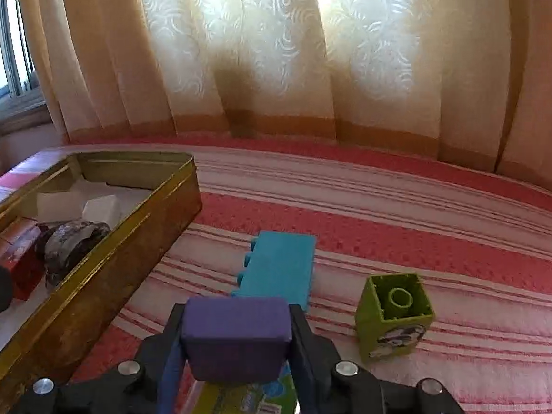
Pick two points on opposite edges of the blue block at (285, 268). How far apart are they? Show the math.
Physical size ≈ 4.1 cm
Endpoints: (244, 260), (311, 274)
Apparent size = √((311 - 244)² + (274 - 260)²) = 68 px
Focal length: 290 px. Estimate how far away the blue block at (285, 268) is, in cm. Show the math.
Distance = focal length · physical size / apparent size = 290 · 4.1 / 68 = 17.5 cm
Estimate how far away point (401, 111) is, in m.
0.316
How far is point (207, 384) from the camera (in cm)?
12.0
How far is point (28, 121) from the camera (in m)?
0.629
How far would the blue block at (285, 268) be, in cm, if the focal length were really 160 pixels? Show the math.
Distance = focal length · physical size / apparent size = 160 · 4.1 / 68 = 9.6 cm
